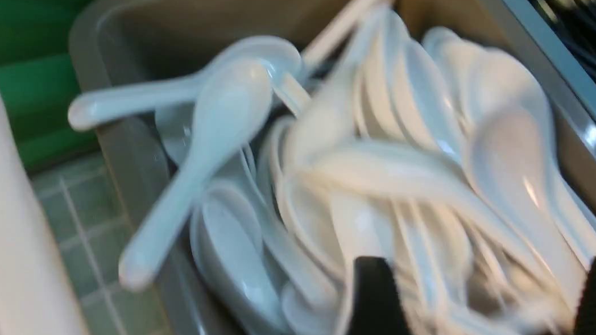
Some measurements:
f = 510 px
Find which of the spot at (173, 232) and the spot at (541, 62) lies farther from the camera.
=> The spot at (541, 62).
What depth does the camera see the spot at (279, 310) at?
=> 24.2 cm.
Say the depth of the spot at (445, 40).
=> 25.5 cm.
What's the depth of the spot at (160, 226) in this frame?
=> 20.7 cm.
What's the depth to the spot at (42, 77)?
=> 26.5 cm.
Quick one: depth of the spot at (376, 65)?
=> 24.9 cm.
